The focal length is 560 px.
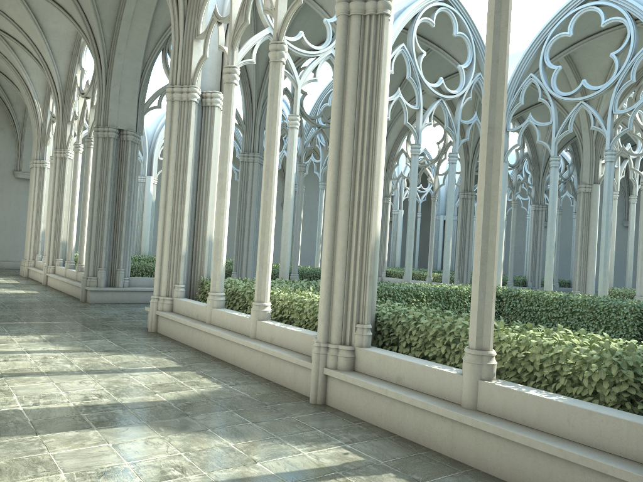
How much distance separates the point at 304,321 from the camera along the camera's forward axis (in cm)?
690

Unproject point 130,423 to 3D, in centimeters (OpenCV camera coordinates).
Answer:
(-154, 146, 447)

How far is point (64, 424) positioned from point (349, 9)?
4510mm

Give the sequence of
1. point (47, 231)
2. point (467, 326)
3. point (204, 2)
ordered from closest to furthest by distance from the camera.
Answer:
point (467, 326)
point (204, 2)
point (47, 231)

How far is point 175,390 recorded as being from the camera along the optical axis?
557 centimetres

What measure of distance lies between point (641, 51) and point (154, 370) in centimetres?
1137

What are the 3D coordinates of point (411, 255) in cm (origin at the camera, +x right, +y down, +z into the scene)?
(203, 33, 1255)

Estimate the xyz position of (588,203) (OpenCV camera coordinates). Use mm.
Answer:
(8123, -1136, 16930)

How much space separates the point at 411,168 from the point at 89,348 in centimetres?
791

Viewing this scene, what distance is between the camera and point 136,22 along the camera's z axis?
12.7 metres

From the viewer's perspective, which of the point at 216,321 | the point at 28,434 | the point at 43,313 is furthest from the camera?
the point at 43,313

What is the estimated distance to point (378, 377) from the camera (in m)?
5.05

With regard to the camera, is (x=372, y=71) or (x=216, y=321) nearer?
(x=372, y=71)

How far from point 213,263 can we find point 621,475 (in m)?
5.88

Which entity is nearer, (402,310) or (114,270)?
(402,310)

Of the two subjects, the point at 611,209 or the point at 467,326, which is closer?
the point at 467,326

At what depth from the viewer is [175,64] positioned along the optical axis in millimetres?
9240

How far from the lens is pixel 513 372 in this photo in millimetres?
4461

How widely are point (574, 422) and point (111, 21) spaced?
41.3 feet

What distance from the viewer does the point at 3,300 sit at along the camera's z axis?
12023 millimetres

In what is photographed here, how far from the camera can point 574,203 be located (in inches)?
1005

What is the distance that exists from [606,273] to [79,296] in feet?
39.4

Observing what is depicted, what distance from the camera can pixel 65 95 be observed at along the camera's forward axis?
1653cm
